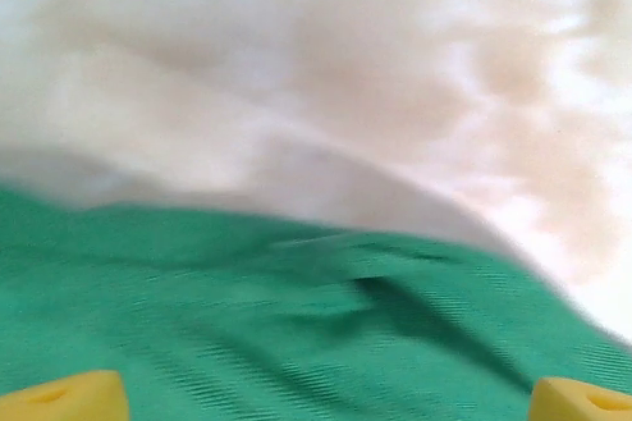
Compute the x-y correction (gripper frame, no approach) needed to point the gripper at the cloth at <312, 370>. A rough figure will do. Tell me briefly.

Move 1 cm to the left and 5 cm down.

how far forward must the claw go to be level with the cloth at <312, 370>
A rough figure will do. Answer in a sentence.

The along-axis distance from the fingertips to the cloth at <312, 370> works out to 6 cm.

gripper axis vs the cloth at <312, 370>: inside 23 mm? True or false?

false

